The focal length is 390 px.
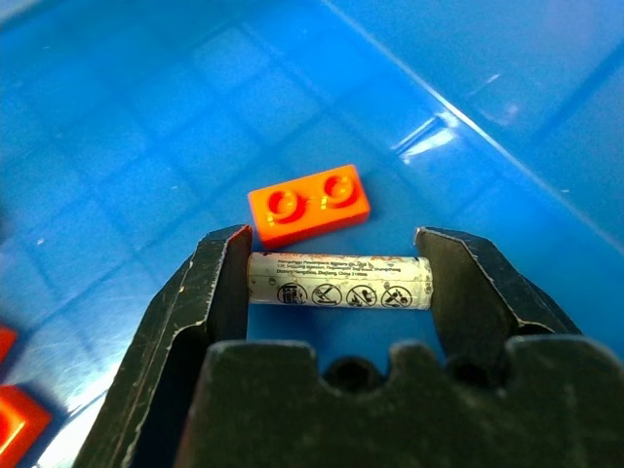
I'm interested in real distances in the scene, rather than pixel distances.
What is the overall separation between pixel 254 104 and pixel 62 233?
0.073 m

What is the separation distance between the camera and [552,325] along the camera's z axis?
0.210 ft

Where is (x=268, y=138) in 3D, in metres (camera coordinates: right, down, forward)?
(-0.012, -0.031, 0.126)

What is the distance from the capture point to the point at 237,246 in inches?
4.05

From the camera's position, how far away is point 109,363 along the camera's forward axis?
10.0 centimetres

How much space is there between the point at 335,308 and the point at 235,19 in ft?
0.385

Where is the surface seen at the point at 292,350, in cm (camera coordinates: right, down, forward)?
(-0.2, 1.7, 5.6)

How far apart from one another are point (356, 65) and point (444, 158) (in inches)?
1.85

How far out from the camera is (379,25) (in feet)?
0.451

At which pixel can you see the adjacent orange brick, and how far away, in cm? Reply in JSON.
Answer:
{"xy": [309, 205], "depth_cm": 10.6}

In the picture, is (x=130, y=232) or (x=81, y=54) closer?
(x=130, y=232)

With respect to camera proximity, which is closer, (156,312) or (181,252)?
(156,312)

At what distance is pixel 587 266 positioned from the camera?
10.4 centimetres

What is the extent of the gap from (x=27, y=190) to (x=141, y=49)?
2.60 inches

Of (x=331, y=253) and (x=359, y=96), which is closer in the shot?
(x=331, y=253)

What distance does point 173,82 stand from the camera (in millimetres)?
138

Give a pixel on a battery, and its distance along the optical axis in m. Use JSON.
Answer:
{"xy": [340, 281], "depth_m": 0.104}

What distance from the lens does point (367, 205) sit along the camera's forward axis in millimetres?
106

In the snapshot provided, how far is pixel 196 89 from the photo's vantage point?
0.136 metres
